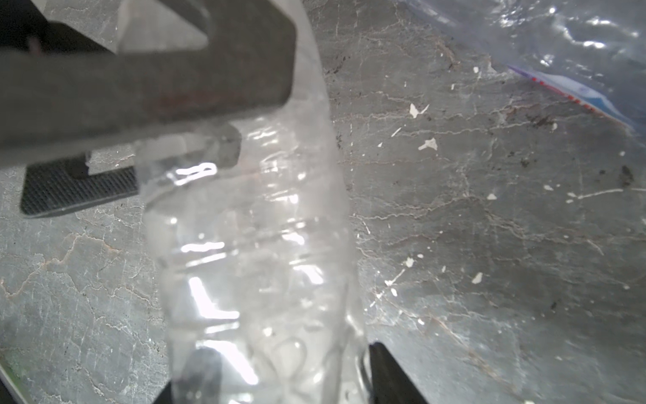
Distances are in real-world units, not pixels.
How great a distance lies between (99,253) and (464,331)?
337 millimetres

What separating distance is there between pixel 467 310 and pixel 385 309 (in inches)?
1.81

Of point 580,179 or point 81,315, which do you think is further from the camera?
point 81,315

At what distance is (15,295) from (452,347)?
19.22 inches

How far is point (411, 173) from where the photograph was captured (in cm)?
19.7

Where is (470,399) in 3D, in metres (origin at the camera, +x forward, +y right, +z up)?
(0.173, 0.080, -0.102)

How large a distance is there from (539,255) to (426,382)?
0.303 feet

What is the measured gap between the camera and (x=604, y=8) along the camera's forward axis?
0.131 metres

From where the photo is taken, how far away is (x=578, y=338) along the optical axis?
0.163m

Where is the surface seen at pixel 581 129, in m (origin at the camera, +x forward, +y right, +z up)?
(0.173, 0.140, 0.038)

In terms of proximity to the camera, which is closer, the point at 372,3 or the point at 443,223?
the point at 443,223

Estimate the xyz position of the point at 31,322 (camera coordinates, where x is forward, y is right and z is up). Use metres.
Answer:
(0.306, -0.345, -0.133)

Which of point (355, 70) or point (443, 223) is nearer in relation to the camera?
point (443, 223)

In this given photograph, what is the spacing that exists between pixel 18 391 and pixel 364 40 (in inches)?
19.84

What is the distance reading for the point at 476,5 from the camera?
0.150m

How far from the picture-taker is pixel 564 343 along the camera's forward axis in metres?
0.164

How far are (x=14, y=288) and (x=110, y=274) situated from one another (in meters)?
0.187

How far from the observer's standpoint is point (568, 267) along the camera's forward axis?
168 mm

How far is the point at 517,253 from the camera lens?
17.5 cm

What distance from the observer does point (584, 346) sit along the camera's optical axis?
0.162 meters

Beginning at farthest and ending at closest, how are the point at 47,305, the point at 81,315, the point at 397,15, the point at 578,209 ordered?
the point at 47,305 > the point at 81,315 > the point at 397,15 > the point at 578,209

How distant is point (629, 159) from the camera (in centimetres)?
16.6

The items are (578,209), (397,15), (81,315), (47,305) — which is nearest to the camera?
(578,209)
